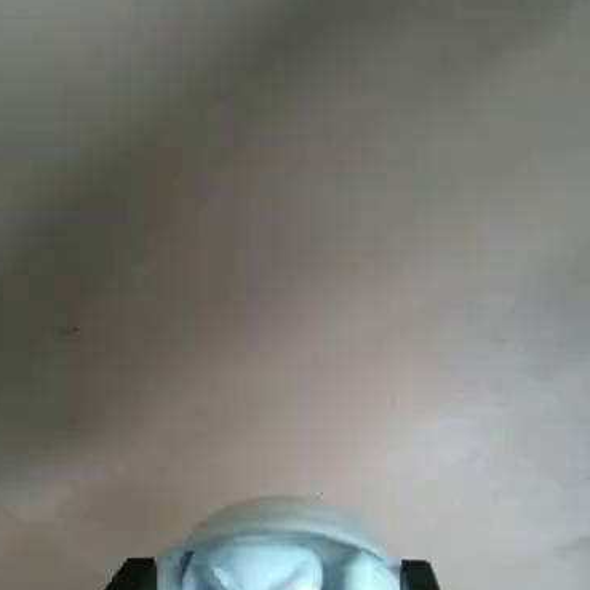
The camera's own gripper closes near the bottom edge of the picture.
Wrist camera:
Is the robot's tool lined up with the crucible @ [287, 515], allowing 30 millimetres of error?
yes
